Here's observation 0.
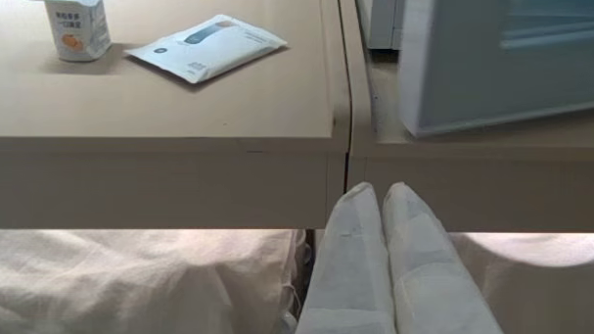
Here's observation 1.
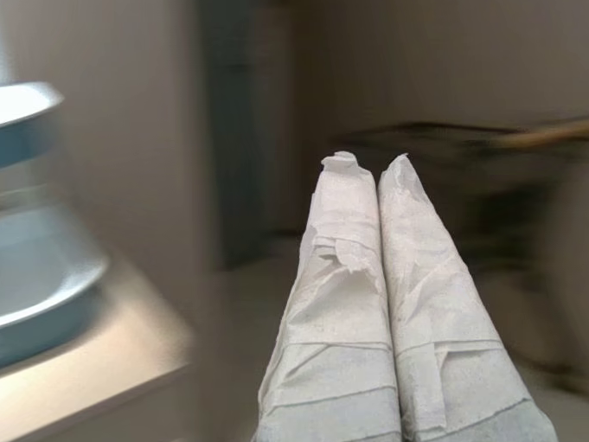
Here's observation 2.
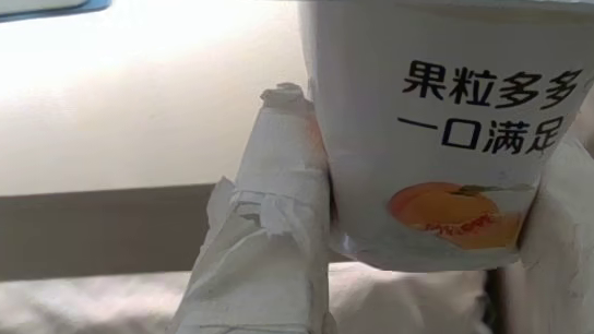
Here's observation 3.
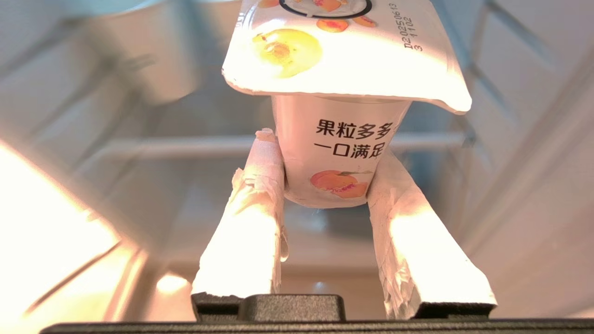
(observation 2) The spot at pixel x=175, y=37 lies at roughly 0.711 m from the camera.
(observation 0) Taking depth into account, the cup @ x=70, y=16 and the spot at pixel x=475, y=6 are 0.344 m apart.
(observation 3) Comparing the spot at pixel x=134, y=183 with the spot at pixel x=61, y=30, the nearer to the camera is the spot at pixel x=61, y=30.
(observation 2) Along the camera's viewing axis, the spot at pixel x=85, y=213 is 0.550 m out.
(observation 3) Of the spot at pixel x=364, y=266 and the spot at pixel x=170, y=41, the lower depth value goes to the spot at pixel x=170, y=41.
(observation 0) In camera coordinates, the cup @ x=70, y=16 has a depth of 0.580 m.
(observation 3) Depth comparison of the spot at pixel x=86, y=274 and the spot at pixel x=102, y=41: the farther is the spot at pixel x=86, y=274.
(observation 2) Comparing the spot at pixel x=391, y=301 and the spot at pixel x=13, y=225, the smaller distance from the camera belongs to the spot at pixel x=13, y=225.
